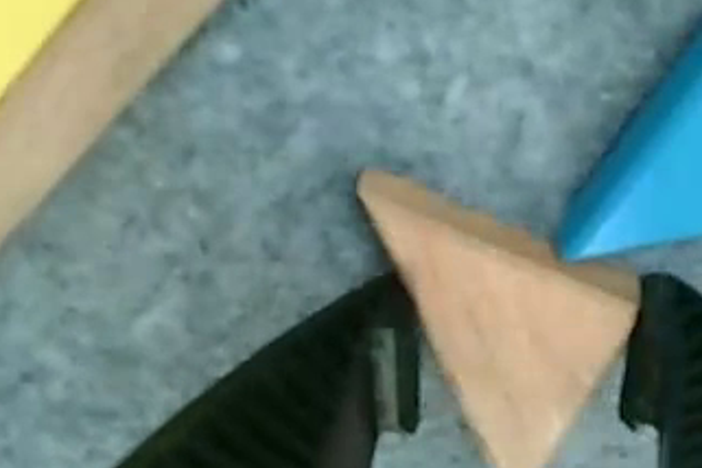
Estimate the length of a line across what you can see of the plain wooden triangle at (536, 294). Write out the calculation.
Real size: about 2.1 cm
Opposite edges: (433, 345), (599, 264)
Apparent size = sqrt((599 - 433)^2 + (345 - 264)^2) = 185 px
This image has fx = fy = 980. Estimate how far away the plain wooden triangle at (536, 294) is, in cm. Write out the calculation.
Depth = focal length * real size / apparent size = 980 * 2.1 / 185 = 11.1 cm
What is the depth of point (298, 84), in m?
0.107
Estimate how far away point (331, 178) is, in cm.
11.2
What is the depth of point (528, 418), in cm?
11.7
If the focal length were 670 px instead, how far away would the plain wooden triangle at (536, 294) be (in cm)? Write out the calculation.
Depth = focal length * real size / apparent size = 670 * 2.1 / 185 = 7.6 cm
